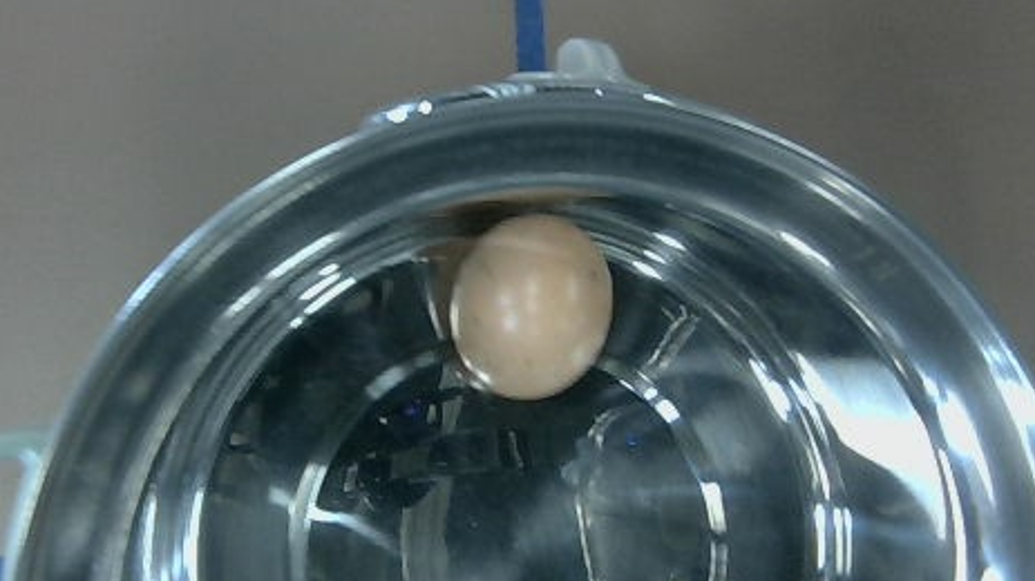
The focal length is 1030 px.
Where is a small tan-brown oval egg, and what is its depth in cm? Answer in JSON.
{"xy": [528, 316], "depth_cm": 28.0}
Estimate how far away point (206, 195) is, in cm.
34.3
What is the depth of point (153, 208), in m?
0.341
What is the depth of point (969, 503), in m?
0.245
